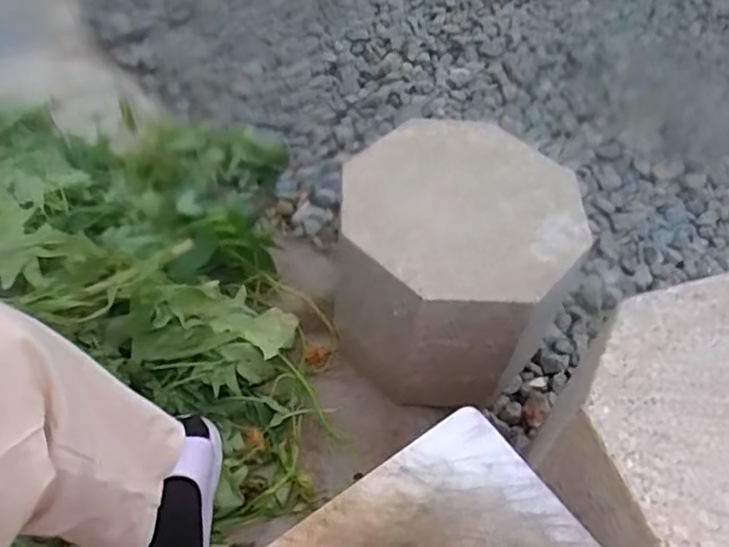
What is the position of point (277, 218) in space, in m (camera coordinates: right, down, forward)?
(-0.145, -0.091, 1.136)

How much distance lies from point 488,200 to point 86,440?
20.48 inches

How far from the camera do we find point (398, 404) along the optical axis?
0.91m

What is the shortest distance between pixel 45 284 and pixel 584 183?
877 mm

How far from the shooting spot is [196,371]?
2.764ft

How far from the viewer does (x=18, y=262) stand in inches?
30.88

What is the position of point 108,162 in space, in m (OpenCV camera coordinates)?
(-0.379, -0.165, 1.013)

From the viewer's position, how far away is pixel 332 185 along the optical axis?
3.848 ft

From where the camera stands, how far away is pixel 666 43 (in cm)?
154.0

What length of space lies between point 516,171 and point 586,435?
42.9 cm

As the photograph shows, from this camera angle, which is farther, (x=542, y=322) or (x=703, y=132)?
(x=703, y=132)

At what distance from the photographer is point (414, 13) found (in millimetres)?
1518

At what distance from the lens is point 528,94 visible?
4.551 feet

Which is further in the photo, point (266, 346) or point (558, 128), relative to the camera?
point (558, 128)

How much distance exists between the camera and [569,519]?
509mm

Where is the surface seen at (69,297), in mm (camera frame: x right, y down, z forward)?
(-335, 27, 777)

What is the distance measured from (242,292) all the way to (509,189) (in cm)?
37.9

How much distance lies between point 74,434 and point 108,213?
48.8 cm

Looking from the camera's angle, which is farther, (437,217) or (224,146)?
(224,146)

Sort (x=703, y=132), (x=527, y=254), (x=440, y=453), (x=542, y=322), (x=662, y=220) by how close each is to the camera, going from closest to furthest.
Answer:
(x=440, y=453), (x=527, y=254), (x=542, y=322), (x=662, y=220), (x=703, y=132)

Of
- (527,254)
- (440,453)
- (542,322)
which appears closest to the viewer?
(440,453)

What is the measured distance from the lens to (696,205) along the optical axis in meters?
1.19

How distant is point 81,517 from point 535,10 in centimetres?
149.5
